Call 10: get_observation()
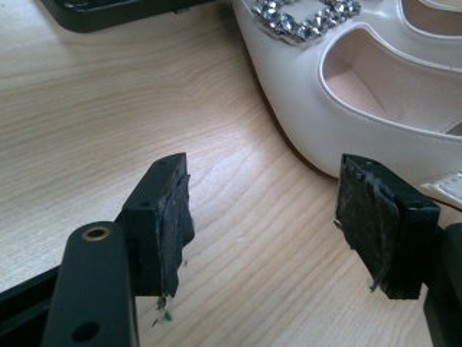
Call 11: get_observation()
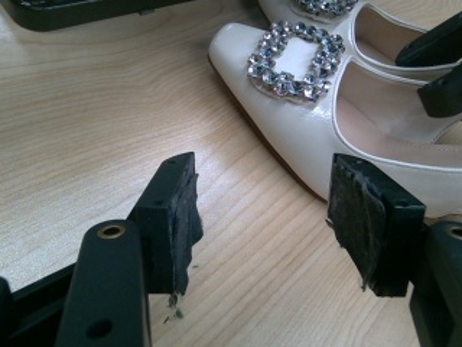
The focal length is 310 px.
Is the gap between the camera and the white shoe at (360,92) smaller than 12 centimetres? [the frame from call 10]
No
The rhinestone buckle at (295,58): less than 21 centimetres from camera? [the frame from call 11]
Yes
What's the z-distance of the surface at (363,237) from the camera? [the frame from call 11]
8.3 centimetres
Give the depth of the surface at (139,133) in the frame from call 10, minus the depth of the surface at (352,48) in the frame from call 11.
-2.9 centimetres
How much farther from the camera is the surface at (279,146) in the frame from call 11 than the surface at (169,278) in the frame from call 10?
8.3 centimetres
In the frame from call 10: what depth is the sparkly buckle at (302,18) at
16.0 centimetres
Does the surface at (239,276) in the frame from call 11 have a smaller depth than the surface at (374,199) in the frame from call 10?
No
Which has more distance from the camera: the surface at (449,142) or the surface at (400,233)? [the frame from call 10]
The surface at (449,142)
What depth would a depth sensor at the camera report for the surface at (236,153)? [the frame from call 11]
17.0 centimetres
